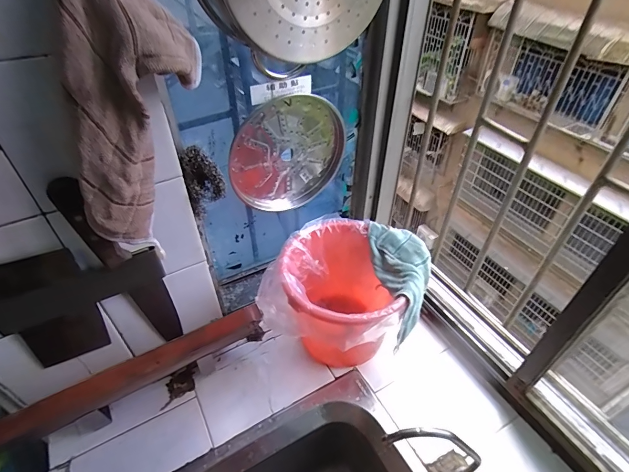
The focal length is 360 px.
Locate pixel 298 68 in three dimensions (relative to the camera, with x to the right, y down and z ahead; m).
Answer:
(-0.025, -0.267, 0.575)

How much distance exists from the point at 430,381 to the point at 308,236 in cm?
34.2

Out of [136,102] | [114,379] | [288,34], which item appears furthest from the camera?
[288,34]

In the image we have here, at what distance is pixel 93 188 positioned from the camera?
359 millimetres

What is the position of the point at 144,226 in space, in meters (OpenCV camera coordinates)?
(-0.193, -0.011, 0.411)

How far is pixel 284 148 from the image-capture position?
65.5cm

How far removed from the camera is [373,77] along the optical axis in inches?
25.31

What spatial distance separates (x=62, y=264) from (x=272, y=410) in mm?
386

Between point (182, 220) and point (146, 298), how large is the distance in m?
0.13

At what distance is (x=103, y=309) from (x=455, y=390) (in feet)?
1.91

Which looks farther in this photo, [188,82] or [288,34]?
[288,34]

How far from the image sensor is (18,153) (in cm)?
37.9

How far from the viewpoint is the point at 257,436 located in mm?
572

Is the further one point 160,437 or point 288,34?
point 160,437

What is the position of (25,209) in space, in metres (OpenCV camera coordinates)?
(-0.307, -0.028, 0.384)

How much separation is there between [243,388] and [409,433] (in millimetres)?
338

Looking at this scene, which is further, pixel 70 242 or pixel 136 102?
pixel 70 242

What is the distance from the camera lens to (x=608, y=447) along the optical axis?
0.54 meters

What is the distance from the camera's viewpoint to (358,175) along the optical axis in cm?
78.7

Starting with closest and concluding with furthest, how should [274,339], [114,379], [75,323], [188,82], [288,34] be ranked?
[188,82] → [114,379] → [288,34] → [75,323] → [274,339]

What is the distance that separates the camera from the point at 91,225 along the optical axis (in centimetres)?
38.5

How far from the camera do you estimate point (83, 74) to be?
12.49 inches

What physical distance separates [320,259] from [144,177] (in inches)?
13.98
